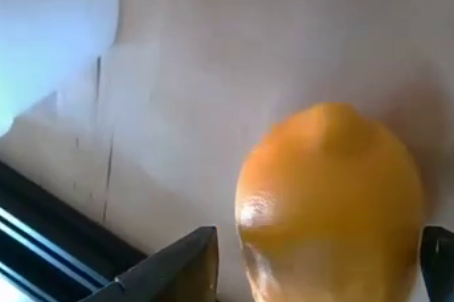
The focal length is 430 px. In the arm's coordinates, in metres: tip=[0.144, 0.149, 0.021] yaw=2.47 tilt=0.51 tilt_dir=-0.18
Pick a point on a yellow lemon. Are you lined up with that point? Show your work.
Yellow lemon: pixel (328, 188)
Where the gripper would land: (325, 249)
Offset right in the picture ≈ 0.001 m
Offset up in the picture ≈ 0.021 m
Picture right, in the arm's axes = (cos(yaw), sin(yaw)) = (cos(2.47), sin(2.47)) = (-0.783, 0.622)
Picture up, in the arm's axes = (-sin(yaw), cos(yaw)) = (-0.622, -0.783)
Move = offset right · picture right + offset up · picture up = 0.001 · (-0.783, 0.622) + 0.021 · (-0.622, -0.783) = (-0.014, -0.016) m
Goal = tip + move = (0.144, 0.149) + (-0.014, -0.016) = (0.130, 0.133) m
Length of the move = √((-0.014)² + (-0.016)²) = 0.021 m
Lined up (within 0.02 m)? 0.021 ≥ 0.02, so no
